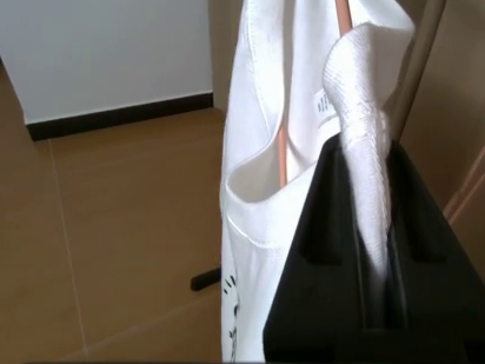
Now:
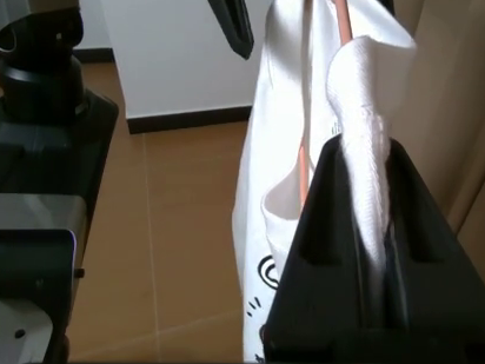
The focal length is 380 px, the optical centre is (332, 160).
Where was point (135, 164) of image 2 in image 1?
[41, 174]
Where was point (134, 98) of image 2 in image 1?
[32, 101]
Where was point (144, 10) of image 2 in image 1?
[27, 2]
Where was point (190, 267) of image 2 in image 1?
[116, 275]
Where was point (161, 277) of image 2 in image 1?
[84, 290]
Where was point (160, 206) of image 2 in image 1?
[75, 216]
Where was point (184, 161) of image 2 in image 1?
[98, 165]
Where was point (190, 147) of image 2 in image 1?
[103, 150]
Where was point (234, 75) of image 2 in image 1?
[145, 69]
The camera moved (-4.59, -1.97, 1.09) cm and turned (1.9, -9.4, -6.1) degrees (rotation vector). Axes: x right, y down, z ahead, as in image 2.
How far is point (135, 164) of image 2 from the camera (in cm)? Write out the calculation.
Same point in image 1: (41, 174)
Lens distortion: too large to triangulate
Depth: about 168.3 cm
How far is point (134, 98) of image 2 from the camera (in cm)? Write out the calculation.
Same point in image 1: (32, 101)
Lens distortion: too large to triangulate
Depth: about 180.7 cm
